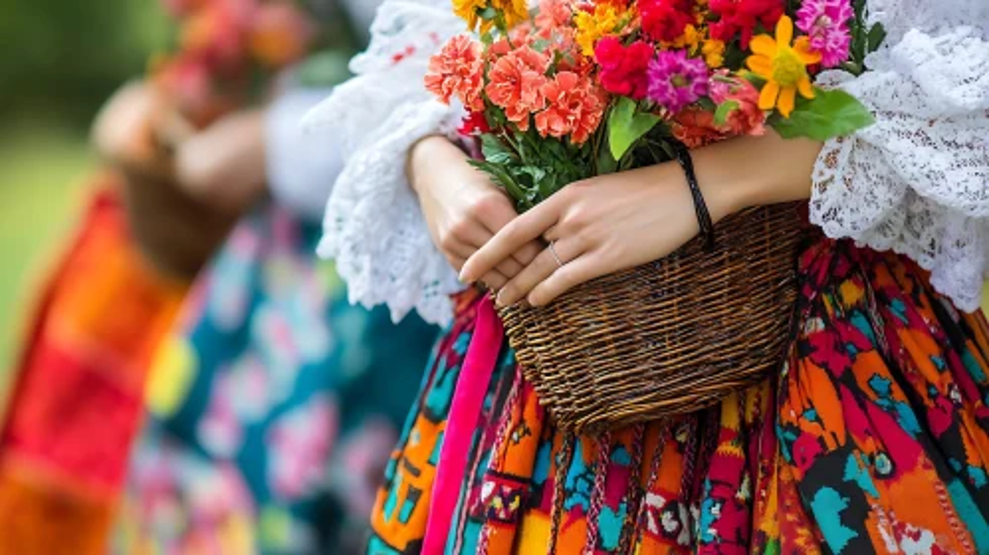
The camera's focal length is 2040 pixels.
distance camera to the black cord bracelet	1.30 m
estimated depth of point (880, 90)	1.30 m
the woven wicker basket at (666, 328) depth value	1.31 m
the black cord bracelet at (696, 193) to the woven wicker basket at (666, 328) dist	0.09 m
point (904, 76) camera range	1.31 m
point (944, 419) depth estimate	1.35 m
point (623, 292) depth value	1.32 m
